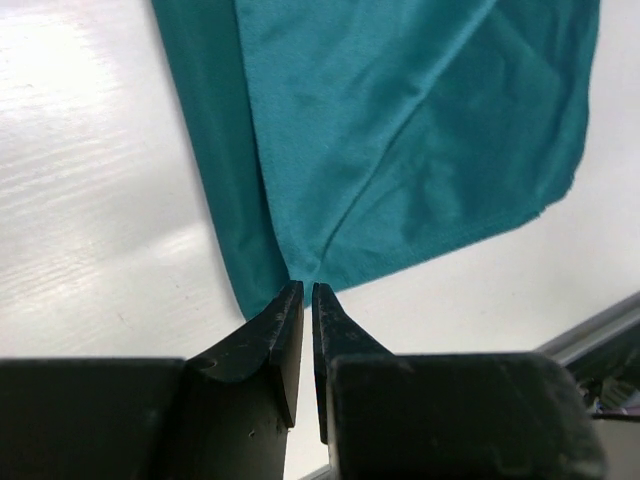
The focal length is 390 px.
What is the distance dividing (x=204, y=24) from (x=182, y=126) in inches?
1.66

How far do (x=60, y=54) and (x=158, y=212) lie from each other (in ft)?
0.232

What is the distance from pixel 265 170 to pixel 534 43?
0.171 metres

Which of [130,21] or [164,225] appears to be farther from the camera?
[164,225]

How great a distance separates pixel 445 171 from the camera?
0.766ft

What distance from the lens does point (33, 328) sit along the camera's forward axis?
0.180m

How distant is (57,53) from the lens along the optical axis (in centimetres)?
14.5

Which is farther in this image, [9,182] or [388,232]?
[388,232]

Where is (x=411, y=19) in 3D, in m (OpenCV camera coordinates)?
(0.043, -0.110, 0.188)

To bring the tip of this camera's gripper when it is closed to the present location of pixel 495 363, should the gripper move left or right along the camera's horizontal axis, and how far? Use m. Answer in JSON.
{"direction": "right", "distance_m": 0.021}

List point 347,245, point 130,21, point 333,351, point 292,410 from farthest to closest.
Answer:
1. point 347,245
2. point 130,21
3. point 292,410
4. point 333,351

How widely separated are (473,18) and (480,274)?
0.546 feet

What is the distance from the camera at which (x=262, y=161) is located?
0.617 feet

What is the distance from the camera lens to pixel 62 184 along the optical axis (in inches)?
6.40

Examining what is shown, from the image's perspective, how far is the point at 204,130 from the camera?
0.173 m

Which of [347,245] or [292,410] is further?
[347,245]

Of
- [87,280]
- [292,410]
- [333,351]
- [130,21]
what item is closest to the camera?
[333,351]

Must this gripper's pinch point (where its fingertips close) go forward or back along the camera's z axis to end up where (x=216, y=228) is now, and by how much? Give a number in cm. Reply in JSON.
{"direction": "forward", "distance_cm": 4.4}

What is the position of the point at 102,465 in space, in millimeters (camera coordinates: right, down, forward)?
(-17, 17, 29)

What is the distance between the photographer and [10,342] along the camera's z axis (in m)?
0.179

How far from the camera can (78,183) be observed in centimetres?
16.5

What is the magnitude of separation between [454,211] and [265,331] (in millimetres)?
186

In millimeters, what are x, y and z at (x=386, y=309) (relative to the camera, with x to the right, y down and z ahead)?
(43, 43, 262)

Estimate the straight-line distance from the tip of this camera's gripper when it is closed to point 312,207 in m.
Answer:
0.068

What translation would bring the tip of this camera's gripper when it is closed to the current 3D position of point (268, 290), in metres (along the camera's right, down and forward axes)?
(-0.024, 0.008, 0.067)

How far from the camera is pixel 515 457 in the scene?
2.9 cm

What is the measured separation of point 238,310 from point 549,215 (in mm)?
233
